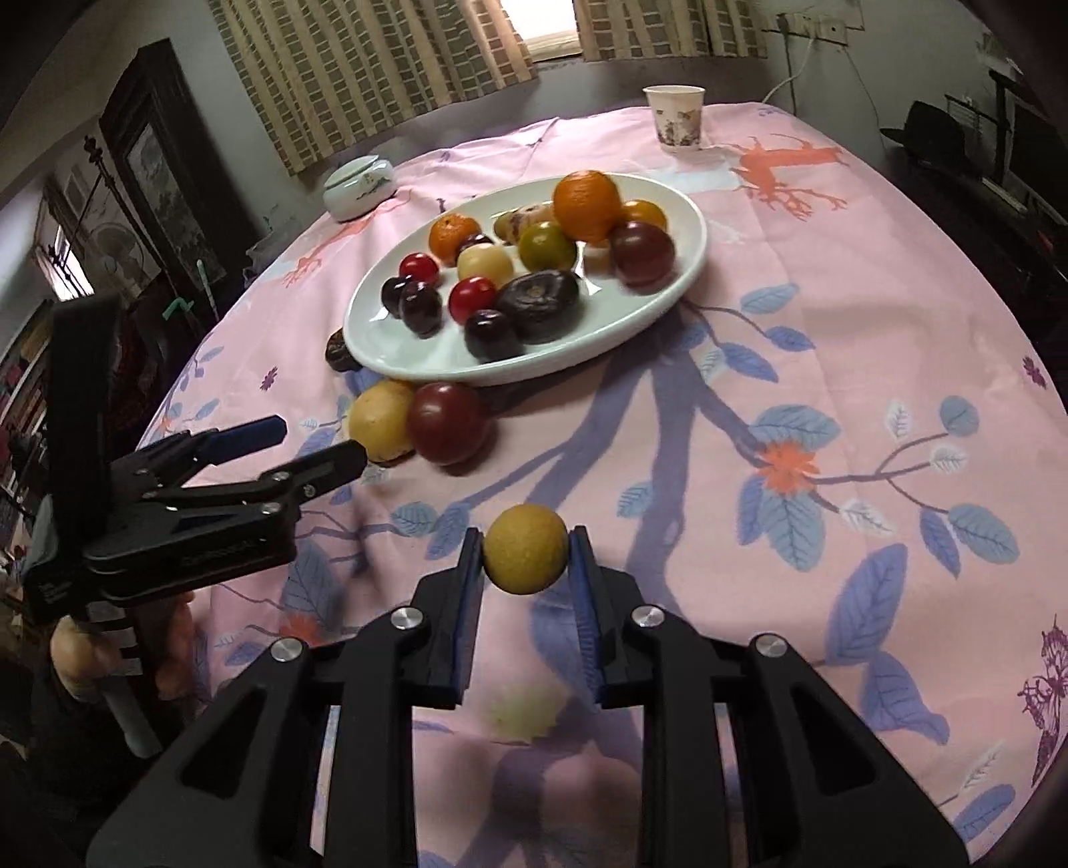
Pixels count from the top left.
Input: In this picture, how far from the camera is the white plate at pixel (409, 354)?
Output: 25.2 centimetres
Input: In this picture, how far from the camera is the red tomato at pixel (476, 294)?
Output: 22.6 centimetres
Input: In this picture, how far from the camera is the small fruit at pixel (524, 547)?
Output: 10.7 centimetres
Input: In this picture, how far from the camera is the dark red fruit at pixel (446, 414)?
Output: 17.6 centimetres
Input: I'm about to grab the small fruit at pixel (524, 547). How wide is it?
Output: 2.4 centimetres
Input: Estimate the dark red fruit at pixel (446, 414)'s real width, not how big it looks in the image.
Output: 3.6 centimetres
